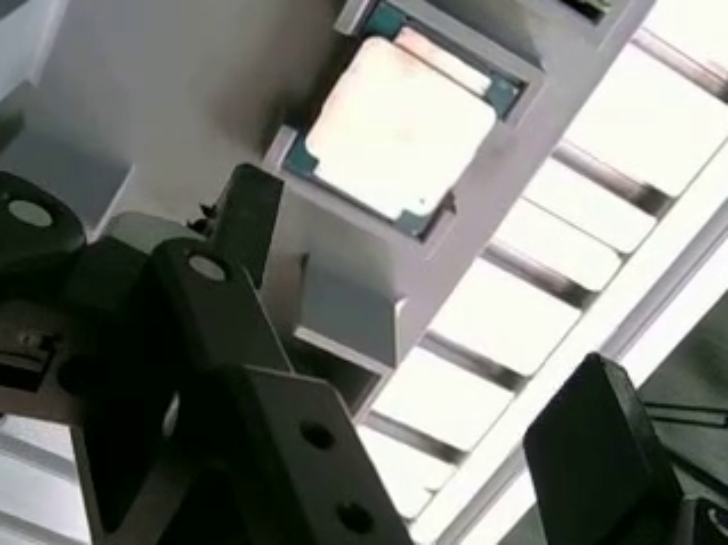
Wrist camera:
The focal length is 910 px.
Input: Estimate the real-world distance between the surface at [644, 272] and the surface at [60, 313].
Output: 24cm
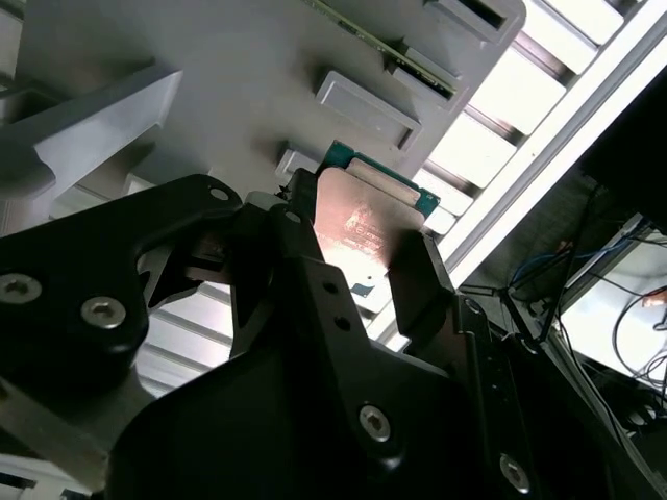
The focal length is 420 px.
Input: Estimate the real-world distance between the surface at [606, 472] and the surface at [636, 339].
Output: 156cm
